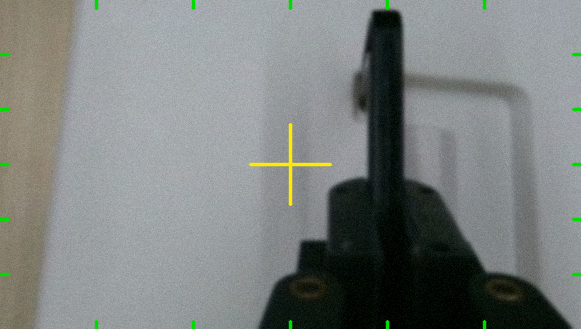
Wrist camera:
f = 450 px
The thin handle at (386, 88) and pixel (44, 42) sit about 33 cm from each other.
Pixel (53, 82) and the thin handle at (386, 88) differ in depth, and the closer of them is the thin handle at (386, 88).
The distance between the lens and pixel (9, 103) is 33 cm.
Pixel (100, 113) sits 12 cm from the camera.
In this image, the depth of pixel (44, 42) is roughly 34 cm.
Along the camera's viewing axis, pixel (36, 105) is 33 cm out.
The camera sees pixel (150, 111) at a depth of 12 cm.
